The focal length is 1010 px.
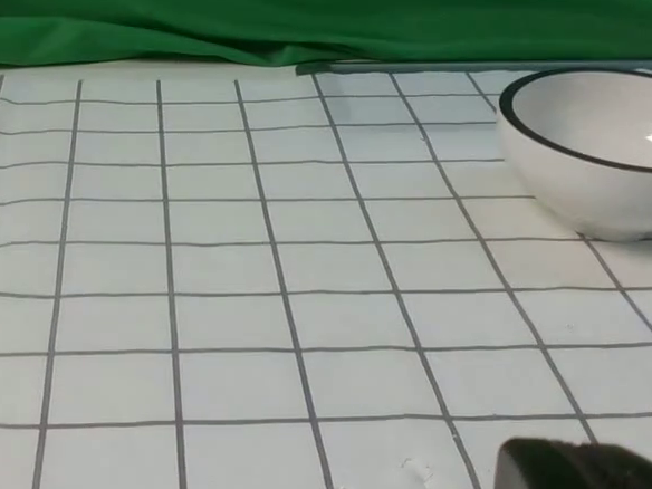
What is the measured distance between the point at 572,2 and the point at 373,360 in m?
0.36

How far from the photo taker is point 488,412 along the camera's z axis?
1.220 ft

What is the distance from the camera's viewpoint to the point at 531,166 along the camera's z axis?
18.19 inches

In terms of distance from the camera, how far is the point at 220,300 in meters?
0.42

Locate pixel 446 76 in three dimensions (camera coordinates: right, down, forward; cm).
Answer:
(7.3, -10.4, 64.0)

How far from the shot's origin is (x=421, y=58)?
2.143 ft

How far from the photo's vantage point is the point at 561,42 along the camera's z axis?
668 mm

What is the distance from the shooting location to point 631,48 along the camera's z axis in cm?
67.7

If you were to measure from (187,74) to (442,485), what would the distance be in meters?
0.36

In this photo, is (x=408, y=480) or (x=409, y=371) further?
(x=409, y=371)

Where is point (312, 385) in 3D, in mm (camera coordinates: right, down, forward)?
(-5, 52, 375)

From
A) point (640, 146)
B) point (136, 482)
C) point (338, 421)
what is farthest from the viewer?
point (640, 146)

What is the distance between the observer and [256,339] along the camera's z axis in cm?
39.6

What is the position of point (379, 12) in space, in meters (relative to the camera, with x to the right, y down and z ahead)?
(0.033, -0.146, 0.645)

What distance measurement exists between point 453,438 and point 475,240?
13.8cm

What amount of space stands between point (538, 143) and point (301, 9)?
239 mm

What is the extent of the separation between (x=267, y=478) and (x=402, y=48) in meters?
0.38

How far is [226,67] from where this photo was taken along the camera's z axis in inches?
25.09

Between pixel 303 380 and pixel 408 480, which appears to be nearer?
pixel 408 480

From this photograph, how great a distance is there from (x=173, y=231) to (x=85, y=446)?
0.15 m

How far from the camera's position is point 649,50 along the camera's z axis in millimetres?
680

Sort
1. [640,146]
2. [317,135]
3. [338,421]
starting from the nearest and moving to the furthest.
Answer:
[338,421]
[640,146]
[317,135]

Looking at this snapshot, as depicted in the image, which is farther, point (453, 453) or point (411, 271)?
point (411, 271)
